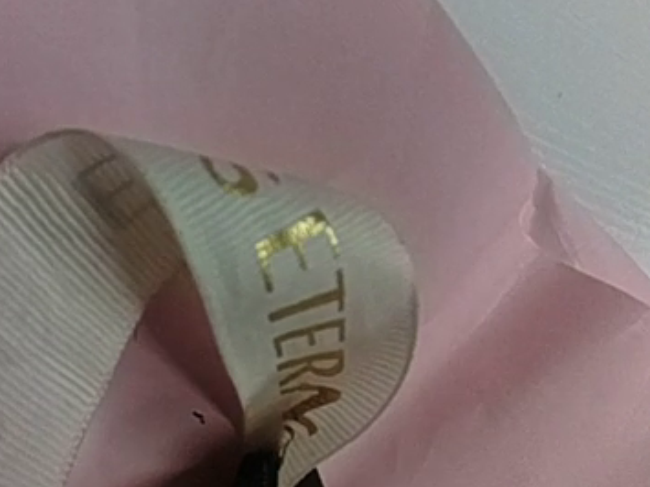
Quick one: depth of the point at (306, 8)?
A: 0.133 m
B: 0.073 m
A

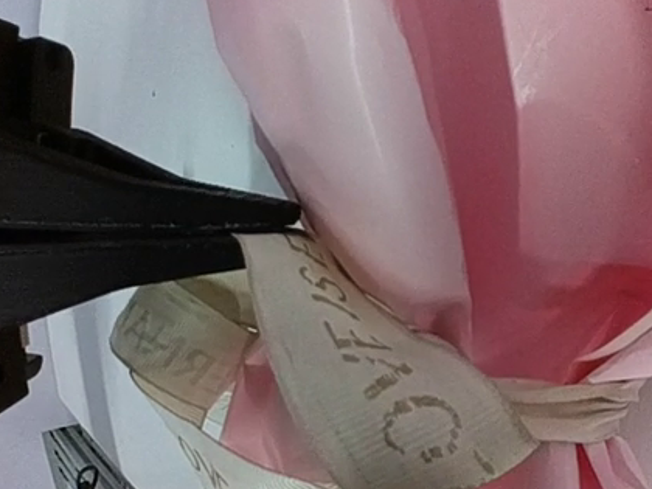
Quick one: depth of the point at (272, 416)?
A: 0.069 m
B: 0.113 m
B

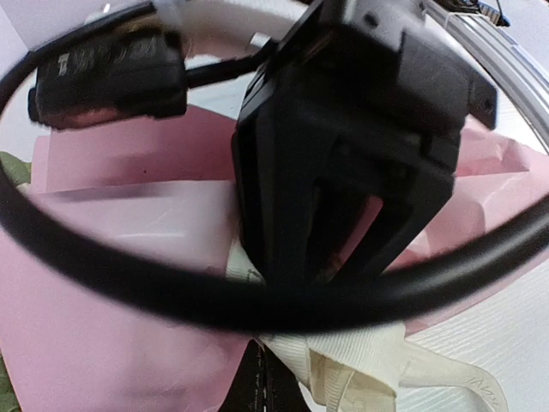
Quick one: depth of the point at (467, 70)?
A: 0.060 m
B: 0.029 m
A

